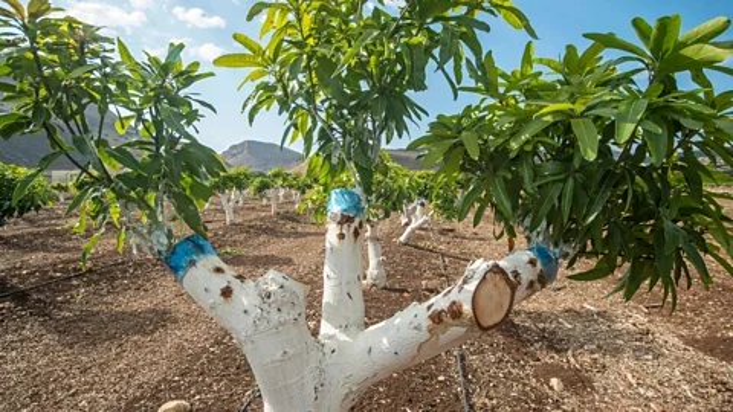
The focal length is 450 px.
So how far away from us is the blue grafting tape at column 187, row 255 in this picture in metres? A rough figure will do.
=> 1.3
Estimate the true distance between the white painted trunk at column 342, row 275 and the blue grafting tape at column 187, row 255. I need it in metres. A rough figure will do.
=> 0.4
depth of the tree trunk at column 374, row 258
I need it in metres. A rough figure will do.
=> 4.4
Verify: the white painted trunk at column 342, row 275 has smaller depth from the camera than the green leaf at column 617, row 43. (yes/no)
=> No
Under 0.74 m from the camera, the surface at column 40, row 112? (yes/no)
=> No
